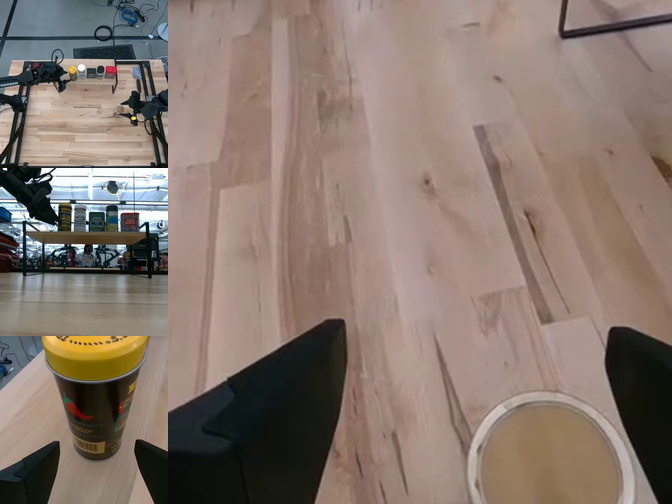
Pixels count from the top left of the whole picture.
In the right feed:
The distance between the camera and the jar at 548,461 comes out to 17 cm.
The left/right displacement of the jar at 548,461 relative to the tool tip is 3 cm to the right.
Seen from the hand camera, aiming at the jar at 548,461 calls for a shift down.
